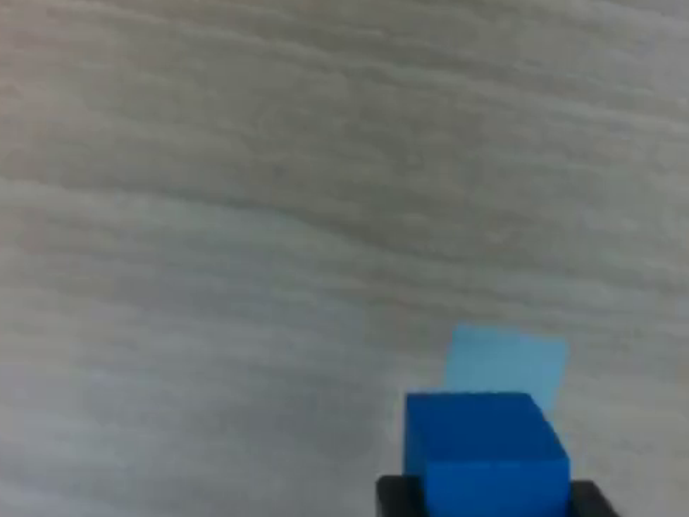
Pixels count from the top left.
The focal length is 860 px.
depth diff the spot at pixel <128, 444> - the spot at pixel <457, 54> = 35 mm
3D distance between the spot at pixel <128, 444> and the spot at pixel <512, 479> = 109 mm
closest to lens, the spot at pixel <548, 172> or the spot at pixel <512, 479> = the spot at pixel <512, 479>
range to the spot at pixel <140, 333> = 203 mm
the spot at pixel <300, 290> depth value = 199 mm
